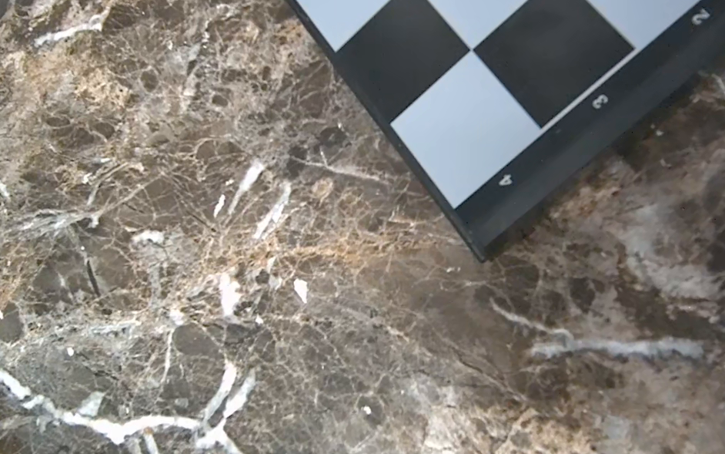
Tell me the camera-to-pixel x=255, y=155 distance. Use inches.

Approx. 8.3 inches

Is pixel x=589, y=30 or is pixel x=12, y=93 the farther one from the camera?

Pixel x=12, y=93

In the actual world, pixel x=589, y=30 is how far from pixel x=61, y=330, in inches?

Approx. 9.1 inches

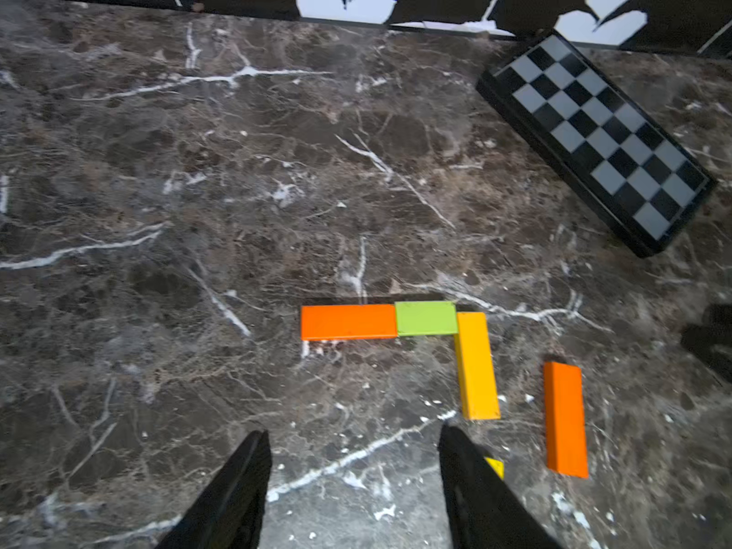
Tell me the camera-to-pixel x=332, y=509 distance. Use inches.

Approx. 10.1 inches

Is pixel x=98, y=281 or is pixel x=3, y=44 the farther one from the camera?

Pixel x=3, y=44

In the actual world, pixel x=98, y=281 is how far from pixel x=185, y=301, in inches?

Approx. 3.2 inches

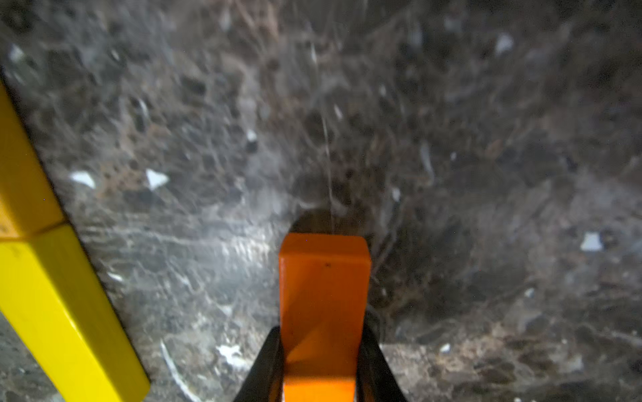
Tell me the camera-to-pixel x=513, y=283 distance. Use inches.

Approx. 3.2 inches

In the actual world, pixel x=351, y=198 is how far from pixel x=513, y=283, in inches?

Approx. 2.7 inches

